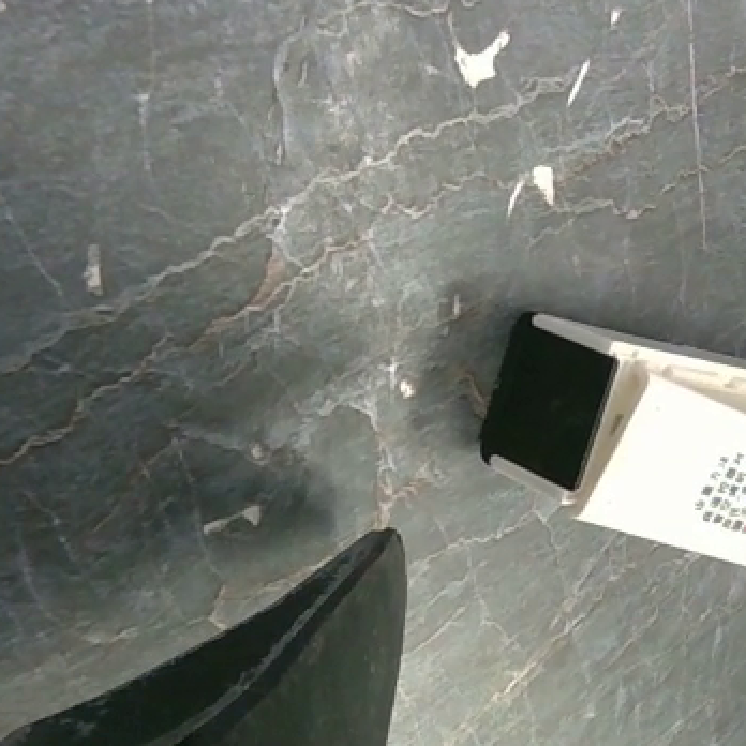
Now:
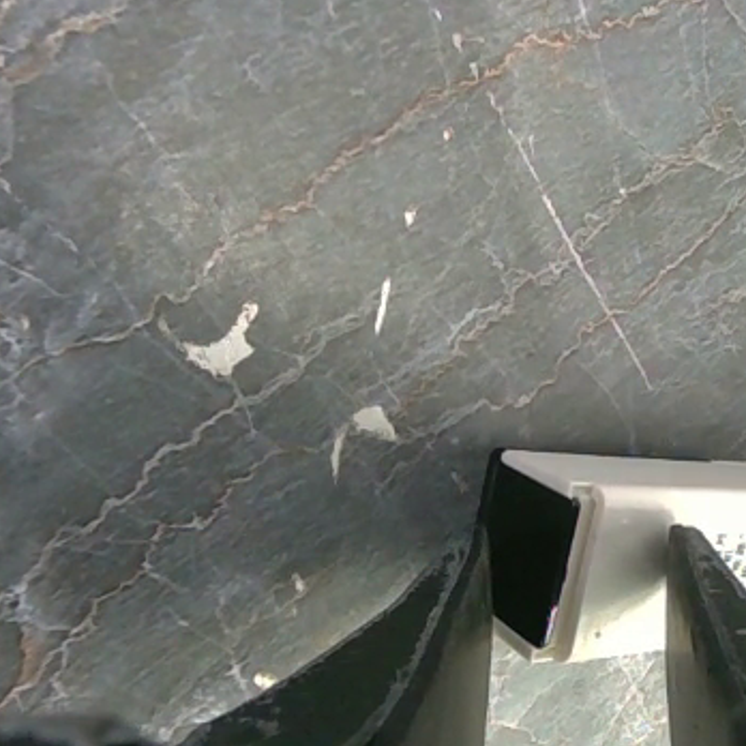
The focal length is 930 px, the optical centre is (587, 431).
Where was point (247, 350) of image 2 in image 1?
[491, 72]
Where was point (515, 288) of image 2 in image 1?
[655, 113]
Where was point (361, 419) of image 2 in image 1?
[537, 174]
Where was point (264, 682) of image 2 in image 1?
[406, 390]
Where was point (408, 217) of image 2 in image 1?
[613, 16]
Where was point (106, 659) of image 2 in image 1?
[316, 309]
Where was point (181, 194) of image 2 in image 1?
out of view
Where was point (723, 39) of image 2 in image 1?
out of view
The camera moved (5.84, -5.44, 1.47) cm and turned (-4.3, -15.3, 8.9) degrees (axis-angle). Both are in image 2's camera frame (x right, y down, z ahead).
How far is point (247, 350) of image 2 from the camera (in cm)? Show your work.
Same point in image 1: (491, 72)
Lens distortion: small
With the camera's turn undone = (491, 72) rotated by (4.3, 15.3, -8.9) degrees = (679, -10)
Disparity in x = 679 - 247 = 432 px
Pixels from centre = 679 - 587 = 92 px
Depth = (focal length * move right - pixels from centre * move ahead) / disparity = (930 * 5.84 - 92 * 1.47) / 432 = (5431.2 - 135.24) / 432 = 5295.96 / 432 = 12.3 cm
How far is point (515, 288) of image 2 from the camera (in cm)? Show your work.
Same point in image 1: (655, 113)
Lens distortion: small
With the camera's turn undone = (655, 113) rotated by (4.3, 15.3, -8.9) degrees = (860, -14)
Disparity in x = 860 - 515 = 345 px
Pixels from centre = 860 - 587 = 273 px
Depth = (focal length * move right - pixels from centre * move ahead) / disparity = (930 * 5.84 - 273 * 1.47) / 345 = (5431.2 - 401.31) / 345 = 5029.89 / 345 = 14.6 cm
